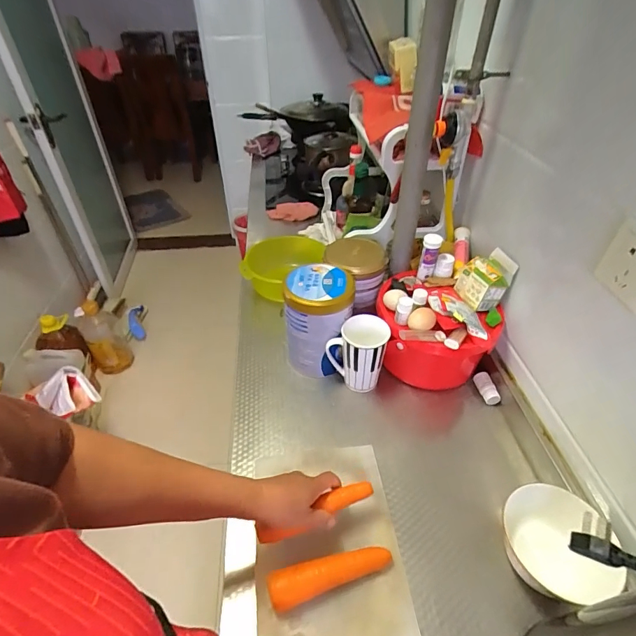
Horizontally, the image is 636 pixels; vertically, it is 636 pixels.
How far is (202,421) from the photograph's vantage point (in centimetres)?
183.7

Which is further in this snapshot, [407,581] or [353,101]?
[353,101]

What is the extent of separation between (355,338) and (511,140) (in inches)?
18.81

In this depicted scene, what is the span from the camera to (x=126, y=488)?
0.381 metres

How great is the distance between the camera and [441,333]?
672mm

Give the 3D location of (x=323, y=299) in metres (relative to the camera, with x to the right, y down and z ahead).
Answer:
(0.010, -0.032, 0.684)

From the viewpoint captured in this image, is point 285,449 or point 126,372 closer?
point 285,449

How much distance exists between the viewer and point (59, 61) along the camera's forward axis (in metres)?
1.868

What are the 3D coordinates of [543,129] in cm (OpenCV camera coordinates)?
(39.1, -32.6, 68.6)

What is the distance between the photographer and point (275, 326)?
909mm

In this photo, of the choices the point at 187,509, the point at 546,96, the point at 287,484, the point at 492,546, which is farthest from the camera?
the point at 546,96

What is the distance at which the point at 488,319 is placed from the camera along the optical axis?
71.7cm

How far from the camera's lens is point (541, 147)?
28.01 inches

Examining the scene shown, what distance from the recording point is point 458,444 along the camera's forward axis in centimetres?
71.3

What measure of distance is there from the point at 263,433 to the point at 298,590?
264 mm

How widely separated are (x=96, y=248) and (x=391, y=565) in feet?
7.136

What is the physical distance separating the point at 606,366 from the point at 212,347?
170.1cm

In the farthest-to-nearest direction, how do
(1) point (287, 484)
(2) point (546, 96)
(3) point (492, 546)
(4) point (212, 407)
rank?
(4) point (212, 407) > (2) point (546, 96) > (3) point (492, 546) > (1) point (287, 484)

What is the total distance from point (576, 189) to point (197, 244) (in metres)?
2.482

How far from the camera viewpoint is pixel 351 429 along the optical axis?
0.703m

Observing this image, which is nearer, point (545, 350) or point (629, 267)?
point (629, 267)

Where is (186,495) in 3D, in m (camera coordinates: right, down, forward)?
(-0.137, 0.184, 0.411)

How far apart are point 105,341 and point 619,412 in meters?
1.835
